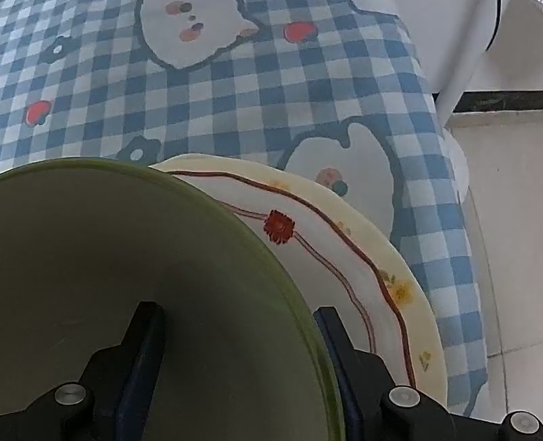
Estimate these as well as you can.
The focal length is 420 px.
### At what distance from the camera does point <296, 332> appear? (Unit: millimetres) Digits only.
74

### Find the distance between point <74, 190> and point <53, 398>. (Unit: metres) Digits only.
0.051

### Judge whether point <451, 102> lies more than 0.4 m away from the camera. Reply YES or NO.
YES.

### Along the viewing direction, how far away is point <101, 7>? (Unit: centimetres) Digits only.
29.2

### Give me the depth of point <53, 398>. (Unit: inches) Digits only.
2.8

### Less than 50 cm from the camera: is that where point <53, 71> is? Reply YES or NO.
YES.

